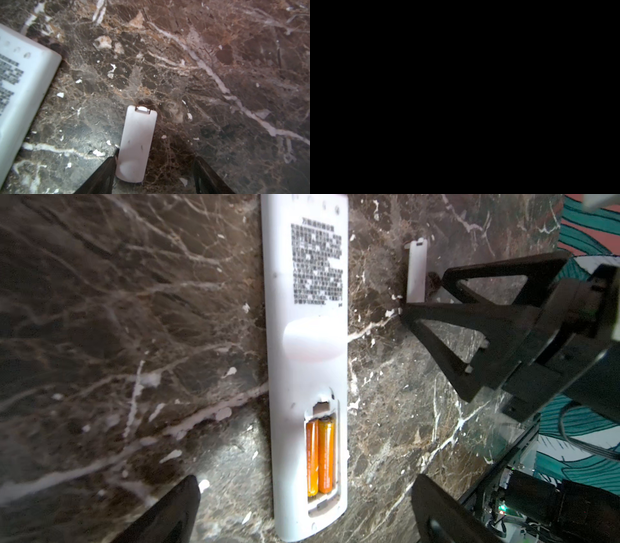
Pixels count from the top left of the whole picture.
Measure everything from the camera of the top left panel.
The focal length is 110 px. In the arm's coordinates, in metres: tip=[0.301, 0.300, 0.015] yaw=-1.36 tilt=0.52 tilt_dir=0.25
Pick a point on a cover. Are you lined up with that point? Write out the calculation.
Cover: at (136, 144)
Going straight down, the gripper lands at: (152, 160)
Error right in the picture ~ -0.013 m
Error up in the picture ~ 0.015 m
Picture right, in the arm's axes = (cos(yaw), sin(yaw)) = (cos(-1.36), sin(-1.36)) = (0.209, -0.978)
Picture up, in the arm's axes = (-sin(yaw), cos(yaw)) = (0.978, 0.209)
Move = error right * picture right + error up * picture up = -0.013 * (0.209, -0.978) + 0.015 * (0.978, 0.209) = (0.012, 0.016) m
Goal = tip + move = (0.301, 0.300) + (0.012, 0.016) = (0.313, 0.316) m
Length of the move = sqrt(0.012**2 + 0.016**2) = 0.02000 m
Lined up (within 0.02 m)? 0.02000 >= 0.02, so no
